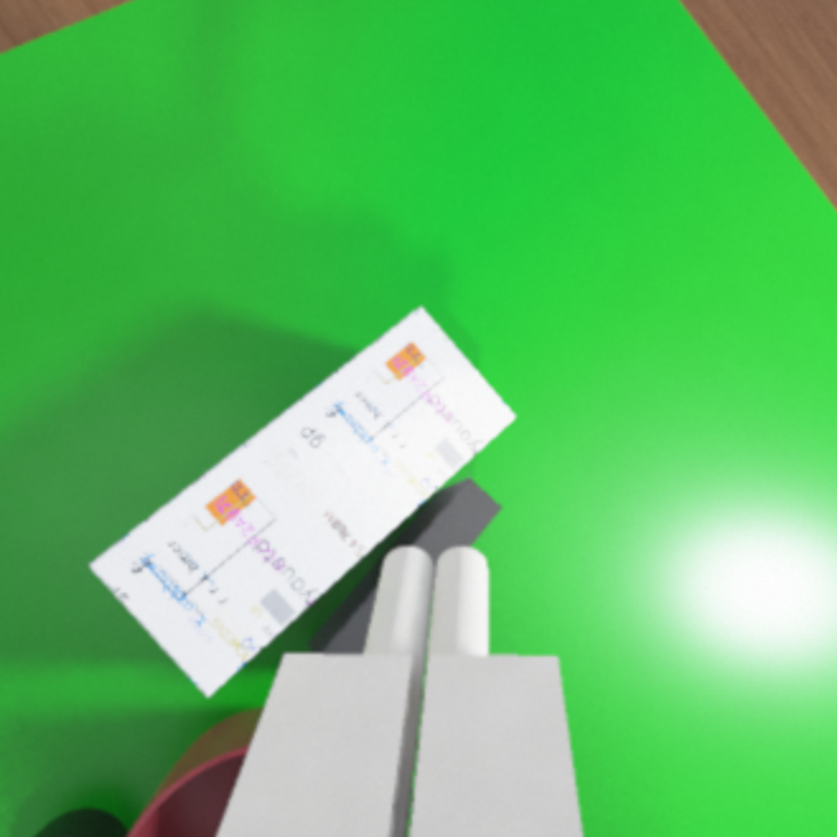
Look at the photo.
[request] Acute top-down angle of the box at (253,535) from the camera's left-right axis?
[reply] 42°
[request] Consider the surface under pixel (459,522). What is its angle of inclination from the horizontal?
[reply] 0°
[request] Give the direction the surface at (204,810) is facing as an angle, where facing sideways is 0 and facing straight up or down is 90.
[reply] 90°
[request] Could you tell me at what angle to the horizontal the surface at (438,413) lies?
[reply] 0°
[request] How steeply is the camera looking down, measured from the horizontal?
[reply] 74°
